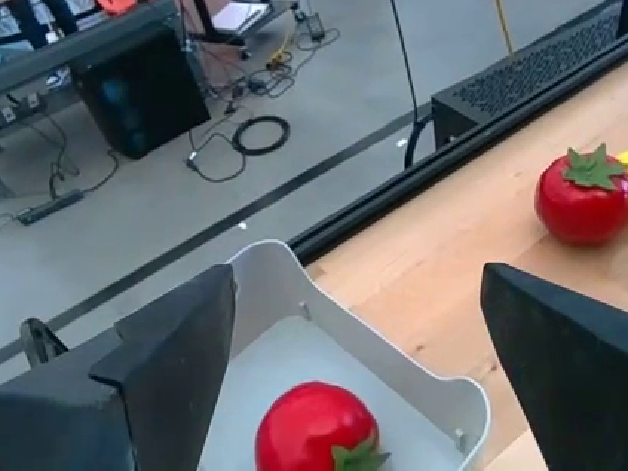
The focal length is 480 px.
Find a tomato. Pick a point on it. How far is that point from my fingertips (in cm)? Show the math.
Where the fingertips would meet: pixel (355, 292), depth ≈ 11.0 cm
Tomato: pixel (585, 187), depth ≈ 34.2 cm
Ahead = object depth − fingertip depth = 34.2 − 11.0 = 23.2 cm
Right of the fingertips ≈ 18.6 cm
Down from the fingertips ≈ -3.4 cm
Total distance = √(ahead² + right² + down²) = √(23.2² + 18.6² + (-3.4)²) = 29.9 cm
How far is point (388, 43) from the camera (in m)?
2.629
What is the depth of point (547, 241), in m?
0.386
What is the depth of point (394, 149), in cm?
191.1
